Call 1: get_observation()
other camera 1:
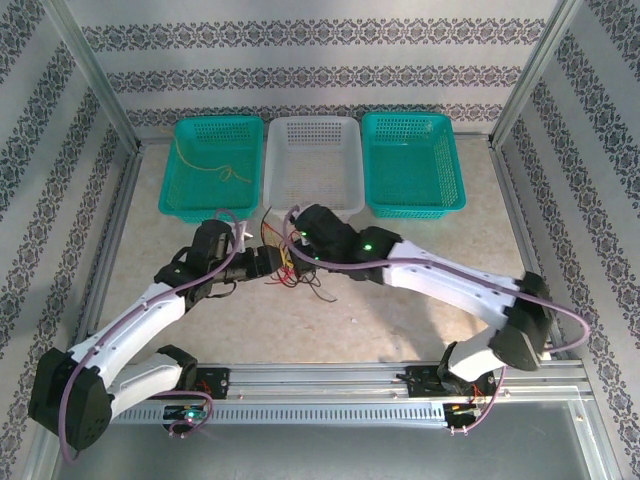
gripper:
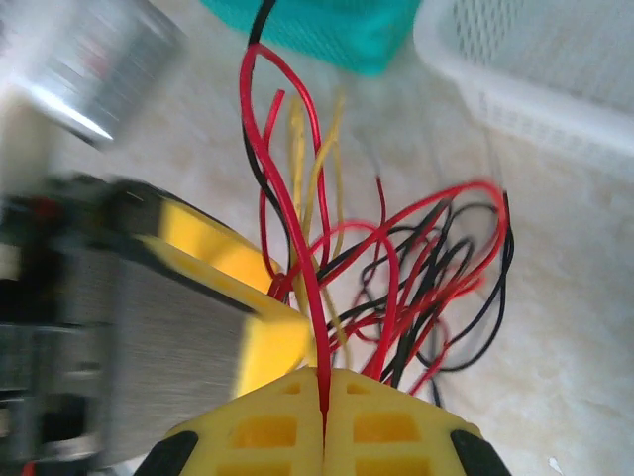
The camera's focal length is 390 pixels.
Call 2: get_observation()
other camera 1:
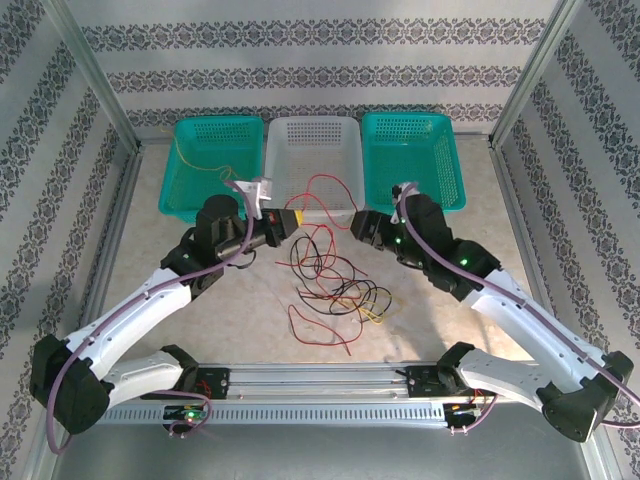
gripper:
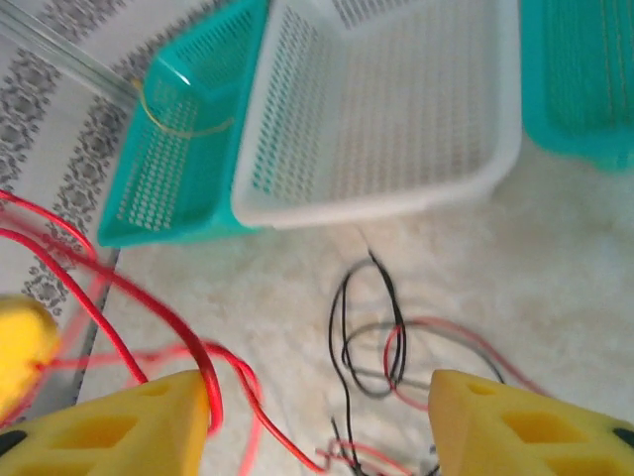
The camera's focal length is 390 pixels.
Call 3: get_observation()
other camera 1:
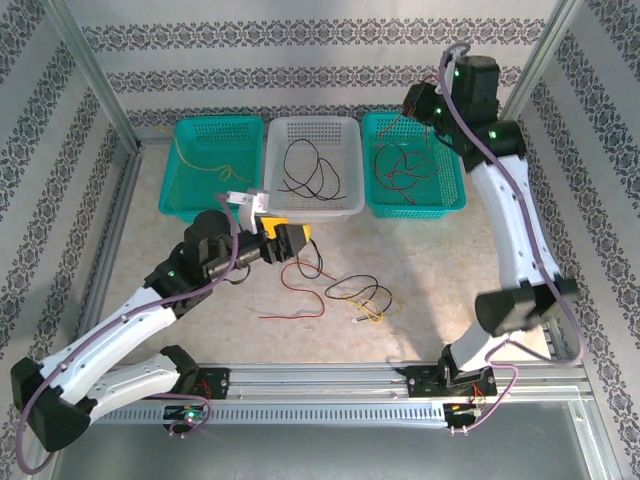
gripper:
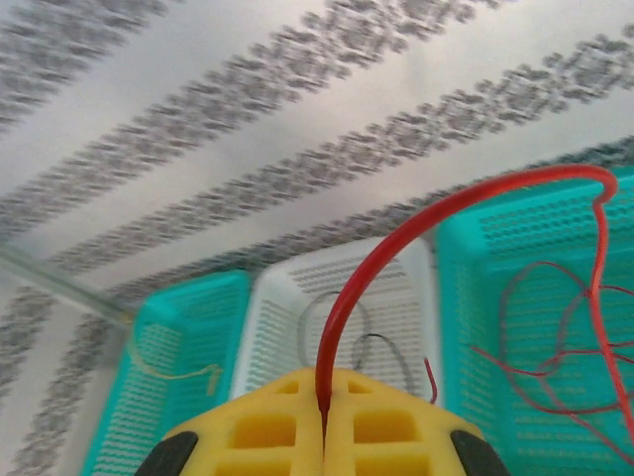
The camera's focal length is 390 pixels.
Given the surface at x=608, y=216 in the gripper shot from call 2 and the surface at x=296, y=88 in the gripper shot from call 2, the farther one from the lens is the surface at x=296, y=88 in the gripper shot from call 2.
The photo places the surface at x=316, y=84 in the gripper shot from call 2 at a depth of 491 millimetres.
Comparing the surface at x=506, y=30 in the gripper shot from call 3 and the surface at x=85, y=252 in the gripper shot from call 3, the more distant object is the surface at x=85, y=252 in the gripper shot from call 3.
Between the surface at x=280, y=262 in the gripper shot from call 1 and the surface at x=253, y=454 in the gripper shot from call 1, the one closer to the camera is the surface at x=253, y=454 in the gripper shot from call 1.
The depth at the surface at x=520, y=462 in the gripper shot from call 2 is 57 millimetres.
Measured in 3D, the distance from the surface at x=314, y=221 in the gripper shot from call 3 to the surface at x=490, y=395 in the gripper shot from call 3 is 321 millimetres.
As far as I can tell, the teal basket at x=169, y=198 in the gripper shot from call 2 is 623 millimetres from the camera.
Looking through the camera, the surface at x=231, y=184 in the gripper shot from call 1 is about 367 millimetres away.
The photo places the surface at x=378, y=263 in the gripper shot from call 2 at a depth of 394 millimetres.
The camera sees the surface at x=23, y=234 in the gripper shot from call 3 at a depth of 686 millimetres.
